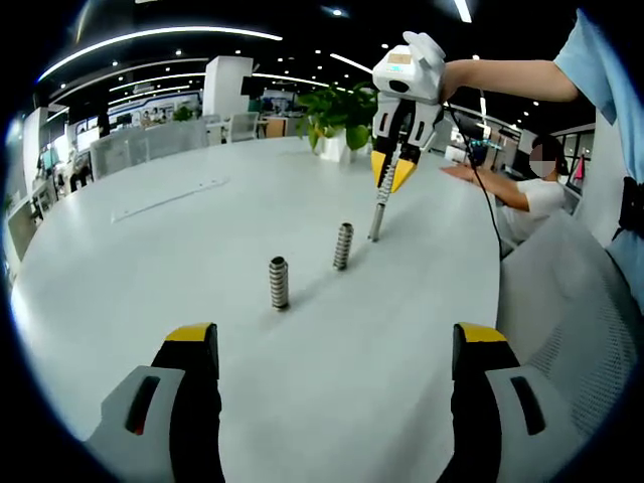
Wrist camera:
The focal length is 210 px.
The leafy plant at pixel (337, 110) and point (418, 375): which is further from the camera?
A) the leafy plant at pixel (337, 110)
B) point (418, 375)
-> A)
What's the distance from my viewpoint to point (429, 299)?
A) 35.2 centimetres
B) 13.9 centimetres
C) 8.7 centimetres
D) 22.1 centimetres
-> D)
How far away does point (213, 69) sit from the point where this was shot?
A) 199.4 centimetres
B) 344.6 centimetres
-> B)
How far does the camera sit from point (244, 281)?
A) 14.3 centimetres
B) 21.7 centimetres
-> B)
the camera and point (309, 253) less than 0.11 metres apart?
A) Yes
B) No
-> B)
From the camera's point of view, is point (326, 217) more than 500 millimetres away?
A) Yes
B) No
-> B)
